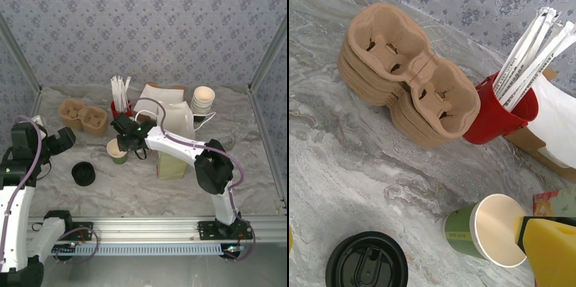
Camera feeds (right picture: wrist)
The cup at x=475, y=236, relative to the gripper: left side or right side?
right
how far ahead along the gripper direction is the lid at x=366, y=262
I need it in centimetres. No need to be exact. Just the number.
13
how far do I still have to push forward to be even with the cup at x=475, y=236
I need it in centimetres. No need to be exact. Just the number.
14
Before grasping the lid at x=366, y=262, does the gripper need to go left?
Yes.
